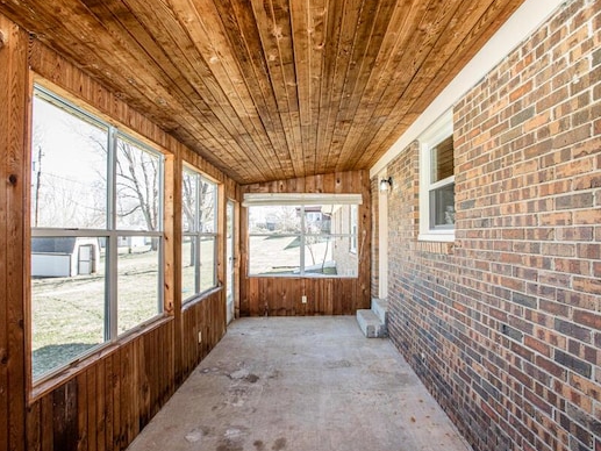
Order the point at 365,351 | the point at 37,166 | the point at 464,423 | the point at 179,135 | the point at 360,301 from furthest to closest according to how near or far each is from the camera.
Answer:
1. the point at 360,301
2. the point at 365,351
3. the point at 179,135
4. the point at 464,423
5. the point at 37,166

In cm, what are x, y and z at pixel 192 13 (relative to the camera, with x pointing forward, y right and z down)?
(150, -47, -93)

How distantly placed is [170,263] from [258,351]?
1830mm

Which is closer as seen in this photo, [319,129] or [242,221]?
[319,129]

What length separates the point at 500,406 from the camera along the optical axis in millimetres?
1927

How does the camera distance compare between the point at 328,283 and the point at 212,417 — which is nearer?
the point at 212,417

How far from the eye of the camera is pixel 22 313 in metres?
1.53

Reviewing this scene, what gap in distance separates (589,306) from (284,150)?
3339 mm

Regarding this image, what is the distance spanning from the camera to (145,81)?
2.10m

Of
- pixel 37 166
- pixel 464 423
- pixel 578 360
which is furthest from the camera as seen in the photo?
pixel 464 423

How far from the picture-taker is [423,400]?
2946 millimetres

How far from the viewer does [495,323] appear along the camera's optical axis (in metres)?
2.00

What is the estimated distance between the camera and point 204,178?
14.7ft

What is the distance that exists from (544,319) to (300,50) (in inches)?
73.3

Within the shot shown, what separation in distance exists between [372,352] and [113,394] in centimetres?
293

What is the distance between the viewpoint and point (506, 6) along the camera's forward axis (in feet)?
5.63

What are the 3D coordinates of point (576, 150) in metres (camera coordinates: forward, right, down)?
(1.42, 1.16, -0.31)

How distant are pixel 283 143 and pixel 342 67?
1719 millimetres

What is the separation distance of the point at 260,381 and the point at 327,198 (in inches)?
143

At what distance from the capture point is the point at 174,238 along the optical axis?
3.18 m

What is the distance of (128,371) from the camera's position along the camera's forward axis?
238cm

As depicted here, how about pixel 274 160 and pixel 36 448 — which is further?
pixel 274 160

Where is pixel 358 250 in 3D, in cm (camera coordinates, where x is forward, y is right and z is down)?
(626, 108, 47)
